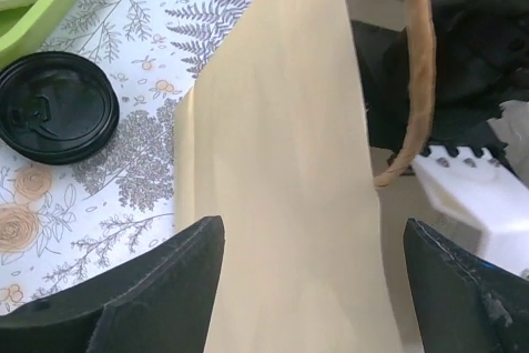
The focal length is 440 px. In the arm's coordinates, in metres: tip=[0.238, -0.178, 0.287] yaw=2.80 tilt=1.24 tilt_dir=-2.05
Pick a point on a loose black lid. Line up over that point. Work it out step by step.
Loose black lid: pixel (50, 108)
Going straight down, the gripper lands at: (210, 289)
Offset right in the image ≈ -0.145 m
Offset up in the image ≈ 0.137 m
Image right, in the arm's axes = (cos(yaw), sin(yaw)) = (cos(2.80), sin(2.80)) = (-0.942, 0.335)
Image up, in the arm's axes = (-sin(yaw), cos(yaw)) = (-0.335, -0.942)
Move = offset right × image right + offset up × image up = -0.145 × (-0.942, 0.335) + 0.137 × (-0.335, -0.942) = (0.091, -0.178) m
New position = tip + move = (0.238, -0.178) + (0.091, -0.178) = (0.329, -0.356) m
Length of the move = √(0.091² + (-0.178)²) = 0.200 m
Lined up already (within 0.02 m)? 0.200 ≥ 0.02, so no
